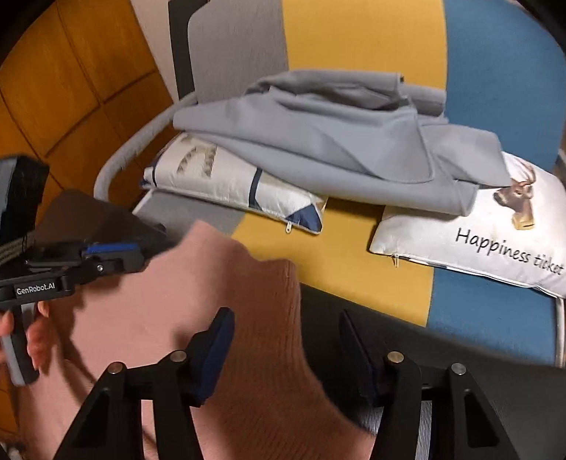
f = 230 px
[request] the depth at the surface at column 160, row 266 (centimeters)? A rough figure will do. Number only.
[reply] 16
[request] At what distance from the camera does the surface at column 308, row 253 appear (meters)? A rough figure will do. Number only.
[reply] 0.38
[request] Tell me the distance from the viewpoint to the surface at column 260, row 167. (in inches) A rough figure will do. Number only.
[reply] 16
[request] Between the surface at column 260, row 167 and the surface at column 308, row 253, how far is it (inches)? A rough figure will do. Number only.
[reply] 7
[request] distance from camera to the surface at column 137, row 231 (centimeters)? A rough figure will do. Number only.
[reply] 24
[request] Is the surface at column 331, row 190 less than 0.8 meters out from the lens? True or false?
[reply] true
